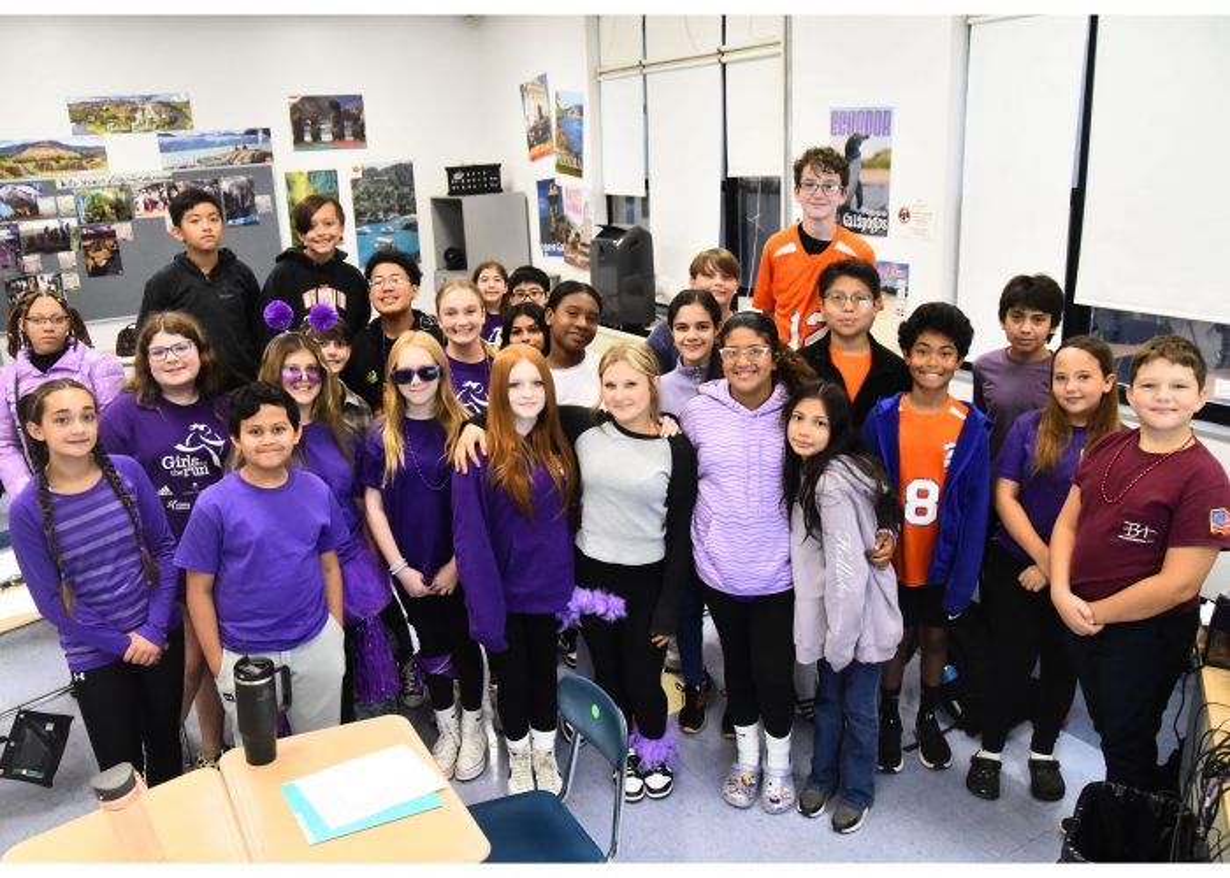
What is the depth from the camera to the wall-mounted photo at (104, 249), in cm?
627.0
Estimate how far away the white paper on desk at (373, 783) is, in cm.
199.4
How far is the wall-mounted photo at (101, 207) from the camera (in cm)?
623.0
